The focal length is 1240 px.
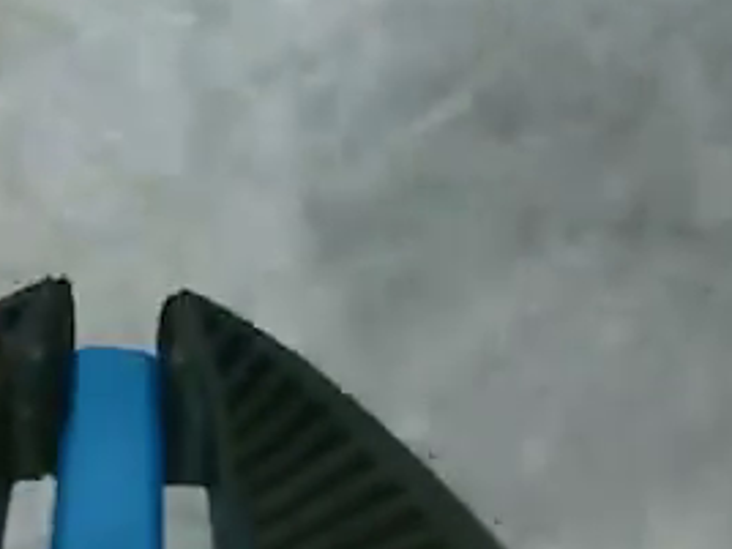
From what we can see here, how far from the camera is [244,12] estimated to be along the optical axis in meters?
0.168

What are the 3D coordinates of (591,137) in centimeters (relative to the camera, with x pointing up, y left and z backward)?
(2.0, -3.2, -18.8)

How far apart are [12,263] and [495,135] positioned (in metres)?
0.074

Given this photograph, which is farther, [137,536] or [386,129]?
[386,129]

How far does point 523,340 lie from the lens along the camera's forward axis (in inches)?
8.09

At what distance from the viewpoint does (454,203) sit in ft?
0.624

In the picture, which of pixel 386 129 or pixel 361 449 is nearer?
pixel 361 449

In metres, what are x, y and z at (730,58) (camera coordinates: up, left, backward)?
(0.031, -0.051, -0.186)

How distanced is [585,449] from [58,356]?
0.398 ft

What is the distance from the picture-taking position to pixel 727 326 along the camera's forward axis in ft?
0.694

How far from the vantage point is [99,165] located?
176 mm

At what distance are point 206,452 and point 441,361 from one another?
0.325 feet

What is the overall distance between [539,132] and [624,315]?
1.43 inches

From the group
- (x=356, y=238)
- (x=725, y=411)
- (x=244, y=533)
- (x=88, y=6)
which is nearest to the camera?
(x=244, y=533)

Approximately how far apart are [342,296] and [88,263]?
0.129 feet

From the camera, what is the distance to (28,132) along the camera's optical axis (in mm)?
172

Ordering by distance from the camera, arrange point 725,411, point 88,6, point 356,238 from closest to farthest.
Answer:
1. point 88,6
2. point 356,238
3. point 725,411

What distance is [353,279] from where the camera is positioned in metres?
0.194

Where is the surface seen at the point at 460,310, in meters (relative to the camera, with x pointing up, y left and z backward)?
(-0.005, -0.014, -0.200)

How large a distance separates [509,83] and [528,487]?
7.4 centimetres

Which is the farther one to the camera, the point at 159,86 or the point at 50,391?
the point at 159,86

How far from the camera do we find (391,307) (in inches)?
7.79

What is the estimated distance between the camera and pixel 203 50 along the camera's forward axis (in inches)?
6.68
